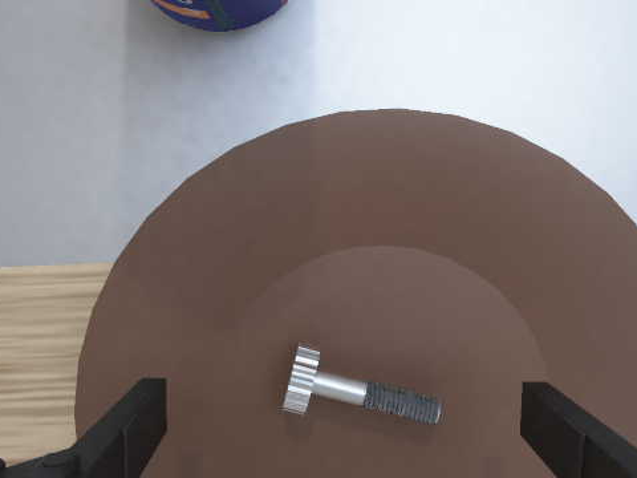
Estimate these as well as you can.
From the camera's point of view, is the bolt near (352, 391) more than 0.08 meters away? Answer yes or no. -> yes
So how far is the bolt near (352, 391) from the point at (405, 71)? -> 0.11 meters
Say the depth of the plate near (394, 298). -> 0.19 meters
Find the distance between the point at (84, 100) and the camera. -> 0.19 meters
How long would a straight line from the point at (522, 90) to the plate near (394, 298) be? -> 0.09 meters
